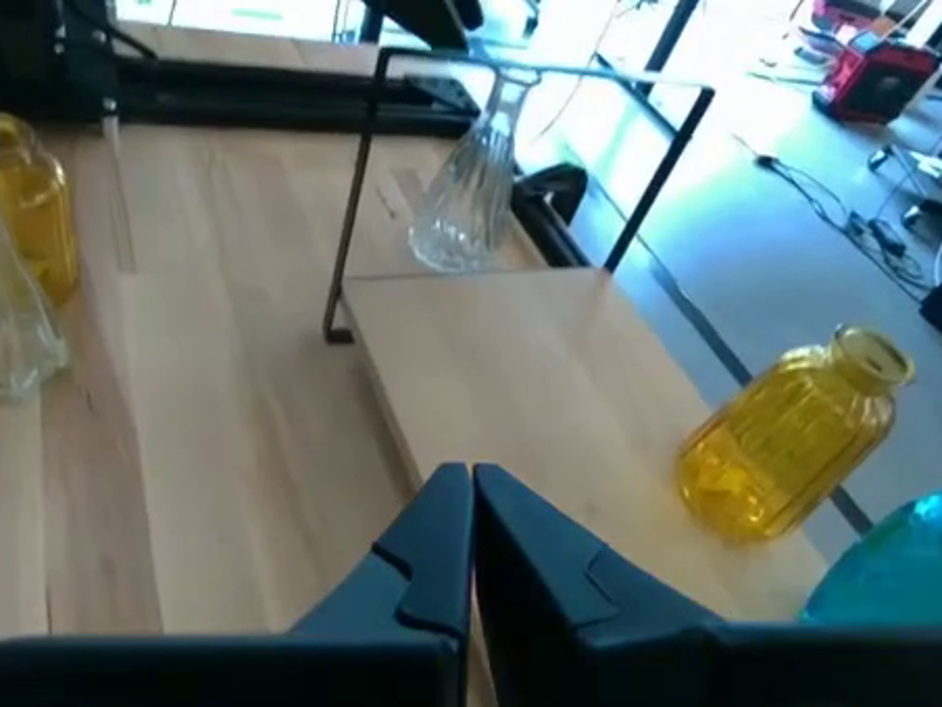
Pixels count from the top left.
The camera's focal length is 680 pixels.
**What's the biggest dimension of the amber vase near [784, 441]? I need it in cm.**
around 11.6 cm

